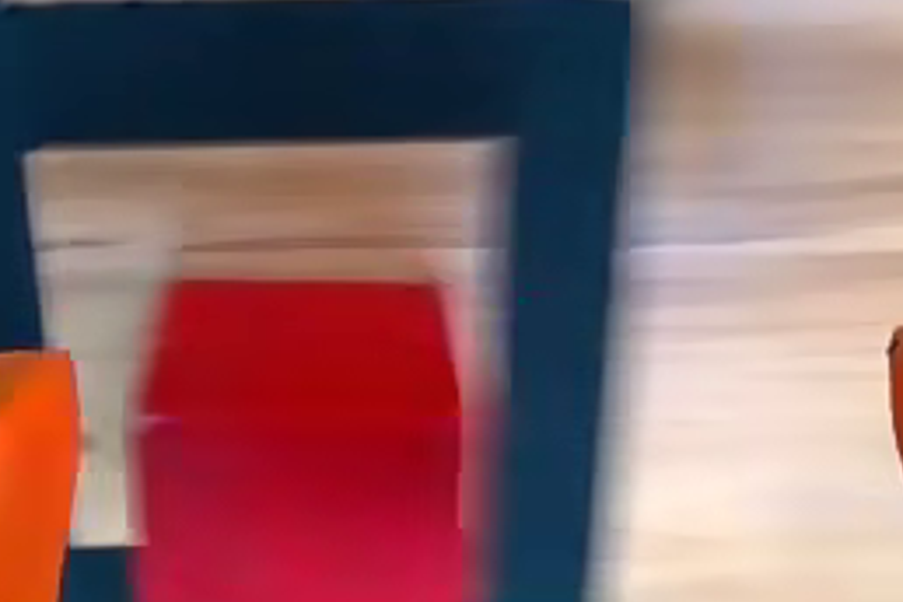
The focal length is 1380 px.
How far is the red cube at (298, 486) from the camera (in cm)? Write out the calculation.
Real size ≈ 3.7 cm
Edges: (138, 486), (460, 486)
Size in pixels = 460 - 138 = 322 px
Distance = focal length * real size / size in pixels = 1380 * 3.7 / 322 = 15.9 cm
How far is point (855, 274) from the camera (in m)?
0.196
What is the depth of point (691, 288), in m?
0.196
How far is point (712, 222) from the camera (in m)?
0.192
